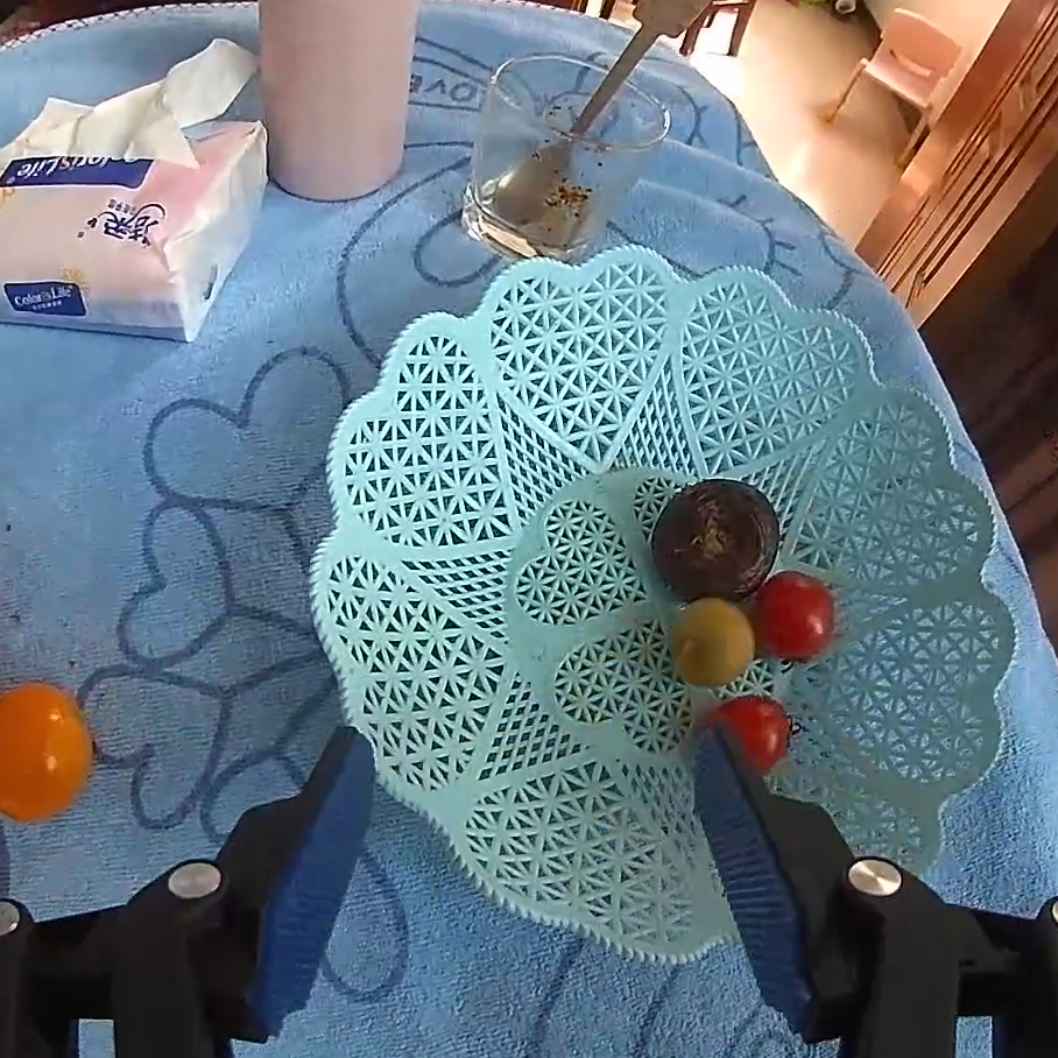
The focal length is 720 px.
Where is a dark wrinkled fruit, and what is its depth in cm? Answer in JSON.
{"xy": [718, 530], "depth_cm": 22.1}
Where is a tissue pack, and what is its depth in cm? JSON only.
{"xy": [104, 220], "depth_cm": 20.0}
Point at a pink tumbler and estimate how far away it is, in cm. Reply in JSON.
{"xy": [323, 136], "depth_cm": 25.6}
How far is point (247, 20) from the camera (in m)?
0.298
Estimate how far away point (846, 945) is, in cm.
6.7
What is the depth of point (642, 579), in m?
0.239
